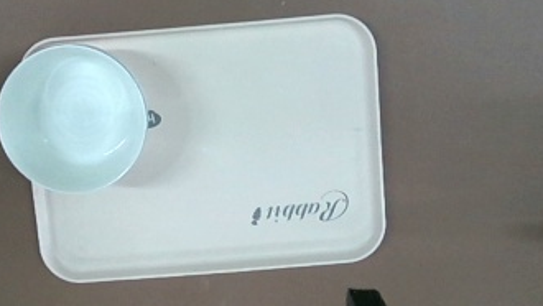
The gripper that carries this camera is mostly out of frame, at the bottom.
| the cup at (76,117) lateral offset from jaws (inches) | left by 3.8 |
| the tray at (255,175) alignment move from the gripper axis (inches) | right by 2.3; down by 2.8 |
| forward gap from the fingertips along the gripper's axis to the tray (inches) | 15.5 |
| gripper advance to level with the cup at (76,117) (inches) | 15.0 |
